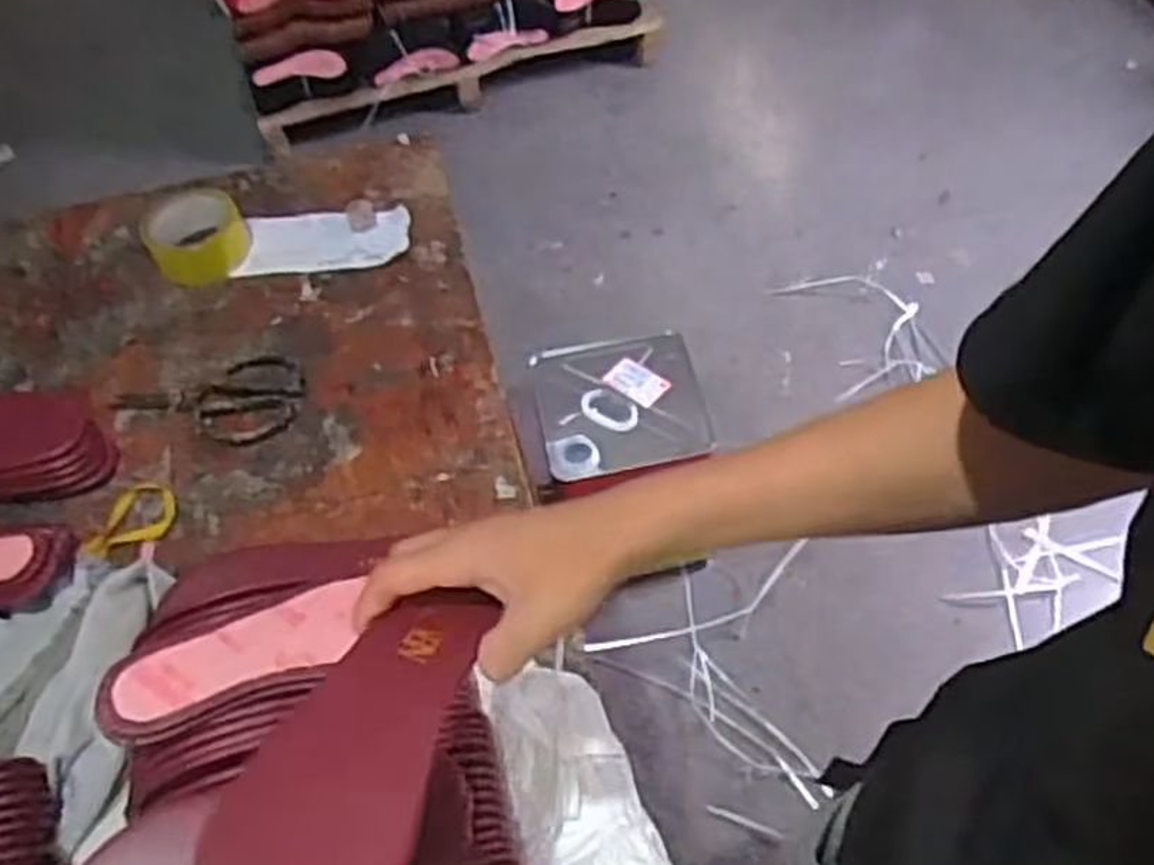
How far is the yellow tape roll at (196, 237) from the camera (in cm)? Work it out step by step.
Opposite edges: (141, 236), (251, 236)
True span ≈ 11.2 cm
Apparent span = 251 − 141 = 110 px
Focal length ≈ 1010 px
Depth = focal length × true span / apparent span = 1010 × 11.2 / 110 = 102.8 cm
